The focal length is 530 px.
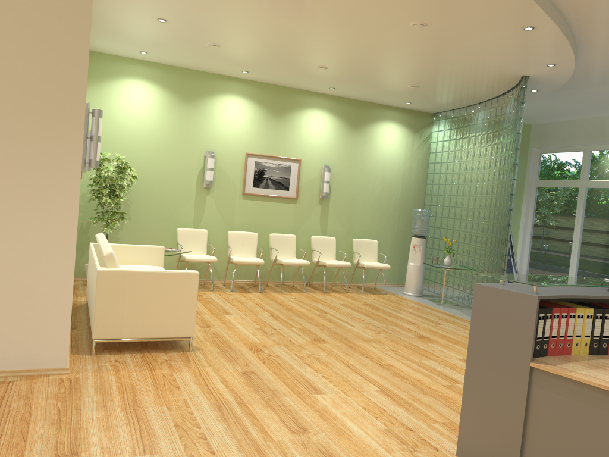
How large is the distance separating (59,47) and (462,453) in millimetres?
3869

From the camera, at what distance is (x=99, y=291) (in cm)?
447

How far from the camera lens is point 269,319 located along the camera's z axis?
643cm

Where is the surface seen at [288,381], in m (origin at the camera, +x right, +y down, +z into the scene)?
(-0.13, 1.25, 4.30)

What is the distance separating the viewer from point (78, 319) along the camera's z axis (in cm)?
563

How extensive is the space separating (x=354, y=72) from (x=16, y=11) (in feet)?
15.6

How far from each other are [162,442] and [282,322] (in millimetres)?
3280

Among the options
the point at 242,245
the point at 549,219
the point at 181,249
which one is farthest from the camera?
the point at 549,219

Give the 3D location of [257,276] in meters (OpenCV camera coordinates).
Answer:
(-0.79, 0.82, 8.95)

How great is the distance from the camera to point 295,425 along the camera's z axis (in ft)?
11.4

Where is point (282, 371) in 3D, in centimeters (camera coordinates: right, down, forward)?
(-19, 123, 453)

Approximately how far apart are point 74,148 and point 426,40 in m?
3.87

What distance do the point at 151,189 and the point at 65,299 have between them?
171 inches

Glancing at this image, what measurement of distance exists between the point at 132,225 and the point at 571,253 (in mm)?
8084

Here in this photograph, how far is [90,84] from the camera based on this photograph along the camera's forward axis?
7656 millimetres

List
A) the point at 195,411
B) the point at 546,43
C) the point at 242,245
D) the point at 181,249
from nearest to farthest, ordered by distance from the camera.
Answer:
the point at 195,411
the point at 546,43
the point at 181,249
the point at 242,245

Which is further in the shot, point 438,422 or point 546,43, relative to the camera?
point 546,43

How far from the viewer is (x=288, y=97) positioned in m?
8.89

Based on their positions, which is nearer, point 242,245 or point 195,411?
point 195,411

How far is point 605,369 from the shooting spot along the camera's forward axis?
2.89 meters

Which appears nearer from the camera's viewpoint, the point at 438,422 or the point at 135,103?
the point at 438,422

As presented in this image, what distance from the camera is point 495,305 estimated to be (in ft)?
10.0

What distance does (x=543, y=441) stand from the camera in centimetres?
283
